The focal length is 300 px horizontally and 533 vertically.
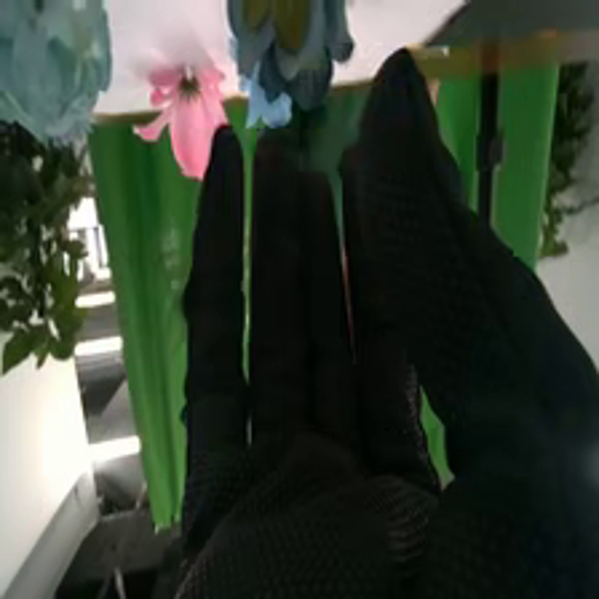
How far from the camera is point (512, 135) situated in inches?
49.32

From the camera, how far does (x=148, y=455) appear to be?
1.361 meters

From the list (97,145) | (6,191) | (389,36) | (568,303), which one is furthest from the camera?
(568,303)

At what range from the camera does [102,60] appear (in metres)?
0.105

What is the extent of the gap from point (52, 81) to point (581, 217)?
143.85 inches

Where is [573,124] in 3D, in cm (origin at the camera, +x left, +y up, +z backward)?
(-224.8, 80.8, -248.4)

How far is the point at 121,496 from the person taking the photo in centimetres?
321.2

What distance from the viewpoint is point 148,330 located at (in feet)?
4.275

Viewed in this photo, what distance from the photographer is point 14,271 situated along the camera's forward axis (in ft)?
7.088

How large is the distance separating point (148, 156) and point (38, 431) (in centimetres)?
210.3

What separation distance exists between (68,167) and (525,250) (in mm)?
2897

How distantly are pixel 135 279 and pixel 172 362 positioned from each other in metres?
0.251

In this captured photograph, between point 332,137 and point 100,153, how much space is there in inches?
37.99

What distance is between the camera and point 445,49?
24.7 centimetres

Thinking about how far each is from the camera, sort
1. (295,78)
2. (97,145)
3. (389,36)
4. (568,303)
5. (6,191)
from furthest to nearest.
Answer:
1. (568,303)
2. (6,191)
3. (97,145)
4. (389,36)
5. (295,78)

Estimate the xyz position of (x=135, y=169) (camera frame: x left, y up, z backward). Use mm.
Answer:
(688, 296, -1236)

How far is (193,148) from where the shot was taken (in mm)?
222

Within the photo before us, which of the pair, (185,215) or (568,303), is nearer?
(185,215)

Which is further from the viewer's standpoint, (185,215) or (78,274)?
(78,274)

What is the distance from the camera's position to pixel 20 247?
7.125ft

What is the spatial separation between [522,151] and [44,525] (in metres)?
3.522

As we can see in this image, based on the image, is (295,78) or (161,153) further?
(161,153)

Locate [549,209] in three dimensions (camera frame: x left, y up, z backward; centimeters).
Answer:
(-219.2, 43.7, -265.4)
